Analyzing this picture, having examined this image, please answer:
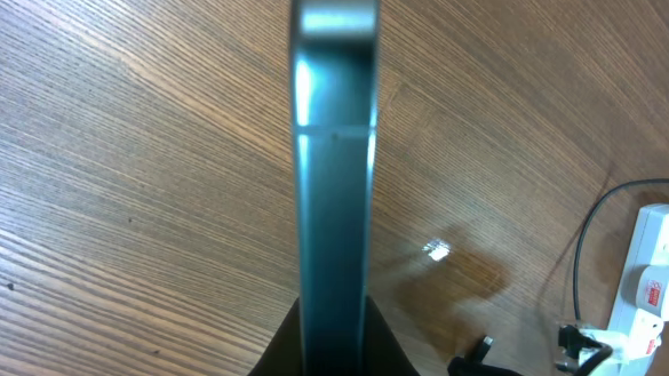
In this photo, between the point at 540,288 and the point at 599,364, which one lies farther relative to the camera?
the point at 540,288

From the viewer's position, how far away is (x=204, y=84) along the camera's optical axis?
0.243 m

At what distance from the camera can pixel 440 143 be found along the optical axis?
304 mm

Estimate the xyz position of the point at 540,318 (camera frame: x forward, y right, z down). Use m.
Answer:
(0.389, 0.218, 0.138)

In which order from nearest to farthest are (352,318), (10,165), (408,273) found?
(352,318), (10,165), (408,273)

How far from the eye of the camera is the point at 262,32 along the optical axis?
246mm

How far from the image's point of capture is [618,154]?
363mm

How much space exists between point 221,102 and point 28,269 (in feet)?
0.546

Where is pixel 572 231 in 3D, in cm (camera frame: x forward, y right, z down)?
(37.1, 24.1, 4.4)

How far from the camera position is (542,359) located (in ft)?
1.334

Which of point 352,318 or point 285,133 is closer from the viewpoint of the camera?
point 352,318

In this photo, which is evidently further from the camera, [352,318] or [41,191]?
[41,191]

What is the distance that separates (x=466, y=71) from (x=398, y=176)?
10.0 cm

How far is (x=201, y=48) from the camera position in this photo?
238 millimetres

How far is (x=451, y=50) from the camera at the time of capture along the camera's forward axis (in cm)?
28.6

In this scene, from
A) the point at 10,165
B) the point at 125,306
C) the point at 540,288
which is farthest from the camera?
the point at 540,288

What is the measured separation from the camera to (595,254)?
0.389 meters

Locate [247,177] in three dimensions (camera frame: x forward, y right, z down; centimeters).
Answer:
(26.6, -6.2, -0.7)

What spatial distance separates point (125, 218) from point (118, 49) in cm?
10.9

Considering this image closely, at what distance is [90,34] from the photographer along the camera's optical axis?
0.719ft

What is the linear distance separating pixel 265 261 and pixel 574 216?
1.003 ft

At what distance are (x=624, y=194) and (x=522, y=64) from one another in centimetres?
19.7

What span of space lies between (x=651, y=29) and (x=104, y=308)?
517mm
